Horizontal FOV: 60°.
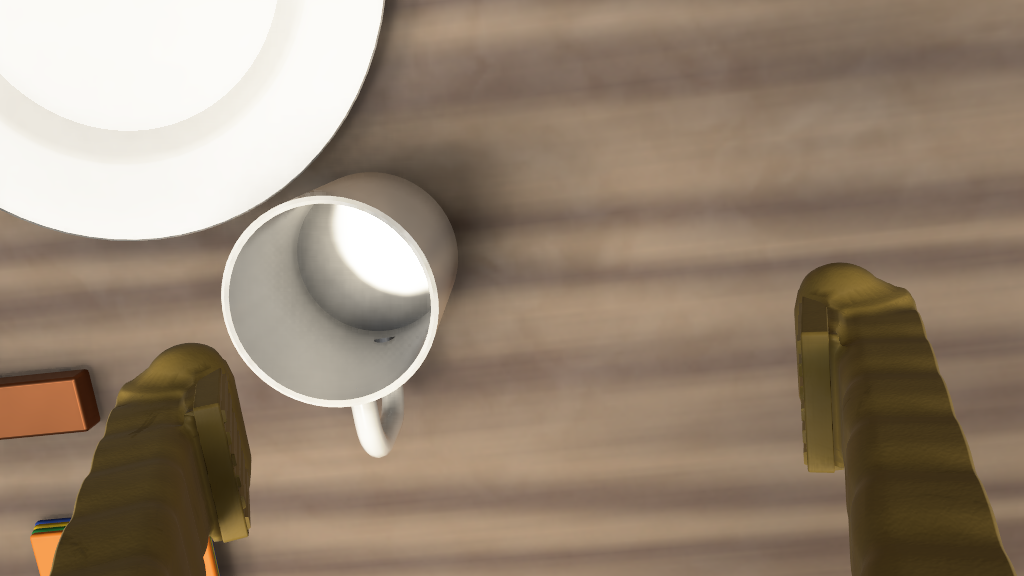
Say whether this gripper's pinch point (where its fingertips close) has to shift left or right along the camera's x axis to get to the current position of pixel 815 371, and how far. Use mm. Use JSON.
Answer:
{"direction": "right", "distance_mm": 63}

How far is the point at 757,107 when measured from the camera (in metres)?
0.42

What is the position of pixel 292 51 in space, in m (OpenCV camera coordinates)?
(-0.100, -0.107, 0.405)

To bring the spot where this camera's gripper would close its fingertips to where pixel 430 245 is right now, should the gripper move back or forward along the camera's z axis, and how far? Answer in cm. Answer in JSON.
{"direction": "forward", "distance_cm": 13.0}

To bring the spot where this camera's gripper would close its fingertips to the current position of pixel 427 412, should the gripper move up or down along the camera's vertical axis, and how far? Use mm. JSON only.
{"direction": "down", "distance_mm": 41}

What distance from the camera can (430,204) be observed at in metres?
0.41

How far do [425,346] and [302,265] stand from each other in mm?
116

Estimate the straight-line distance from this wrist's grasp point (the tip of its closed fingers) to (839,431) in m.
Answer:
0.08

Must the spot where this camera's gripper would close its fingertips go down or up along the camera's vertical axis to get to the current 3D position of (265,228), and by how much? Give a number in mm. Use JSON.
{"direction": "up", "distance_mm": 47}

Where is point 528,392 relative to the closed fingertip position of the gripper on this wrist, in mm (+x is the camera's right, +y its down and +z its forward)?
(7, 30, 224)

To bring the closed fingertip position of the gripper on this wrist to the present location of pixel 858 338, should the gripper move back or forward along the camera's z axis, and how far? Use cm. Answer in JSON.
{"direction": "back", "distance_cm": 4.4}

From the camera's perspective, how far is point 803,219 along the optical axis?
428 mm

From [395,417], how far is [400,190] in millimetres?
105

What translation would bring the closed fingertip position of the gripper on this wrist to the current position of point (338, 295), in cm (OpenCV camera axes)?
(-8.7, -1.9, 21.0)

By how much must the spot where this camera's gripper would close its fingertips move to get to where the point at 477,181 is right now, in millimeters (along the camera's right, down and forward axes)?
(-18, -74, 198)

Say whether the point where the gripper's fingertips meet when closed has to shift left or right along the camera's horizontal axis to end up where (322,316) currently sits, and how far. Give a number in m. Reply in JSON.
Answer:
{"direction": "left", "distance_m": 0.094}

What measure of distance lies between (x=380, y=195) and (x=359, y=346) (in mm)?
88

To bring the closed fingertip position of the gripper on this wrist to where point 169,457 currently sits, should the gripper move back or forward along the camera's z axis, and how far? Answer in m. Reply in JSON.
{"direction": "back", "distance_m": 0.057}

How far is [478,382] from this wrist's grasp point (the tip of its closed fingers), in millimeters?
226

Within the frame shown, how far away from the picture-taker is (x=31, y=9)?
416mm
